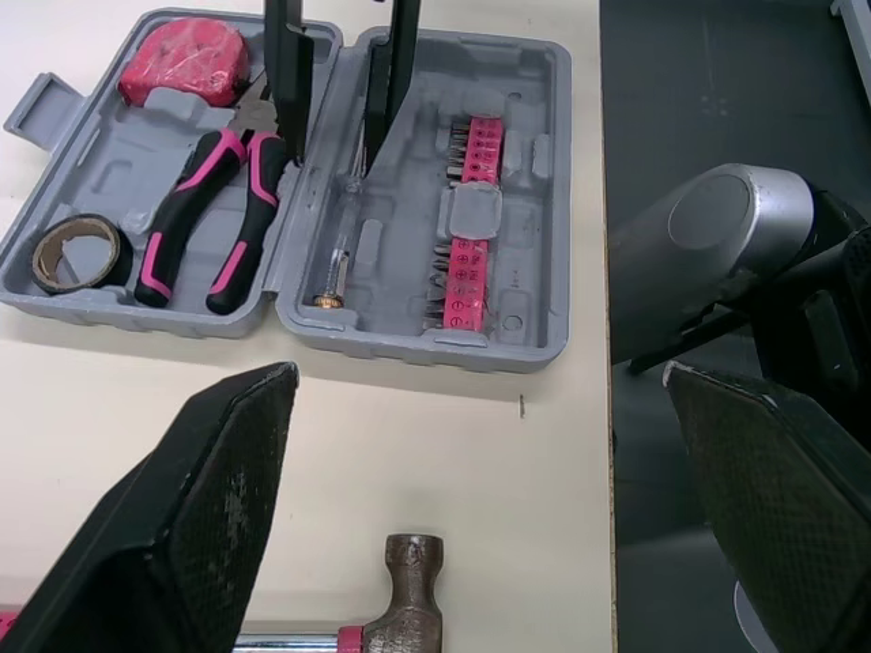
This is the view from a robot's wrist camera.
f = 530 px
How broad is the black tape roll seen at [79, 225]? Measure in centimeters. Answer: It measures about 4.1 centimeters.
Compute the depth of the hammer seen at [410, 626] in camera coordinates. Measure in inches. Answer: Estimated at 7.0 inches.
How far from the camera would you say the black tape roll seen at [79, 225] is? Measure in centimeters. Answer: I'd estimate 24.3 centimeters.
